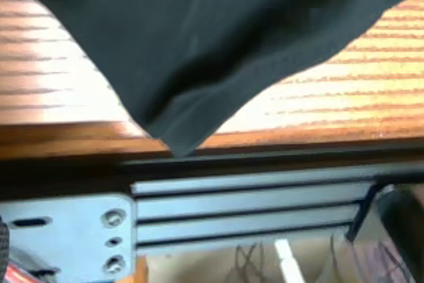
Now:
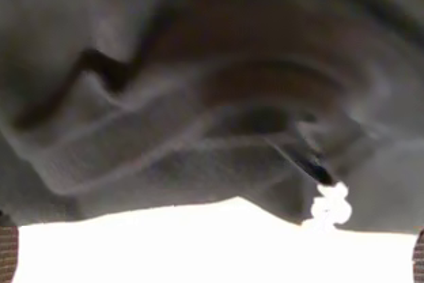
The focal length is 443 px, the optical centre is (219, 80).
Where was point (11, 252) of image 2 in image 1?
on the gripper
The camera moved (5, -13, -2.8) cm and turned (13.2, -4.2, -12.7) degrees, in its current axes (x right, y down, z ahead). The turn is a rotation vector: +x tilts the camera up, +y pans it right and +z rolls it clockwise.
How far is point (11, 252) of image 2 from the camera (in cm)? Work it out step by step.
Same point in image 1: it moves with the camera, so can't triangulate
Depth by eye: about 9.4 cm
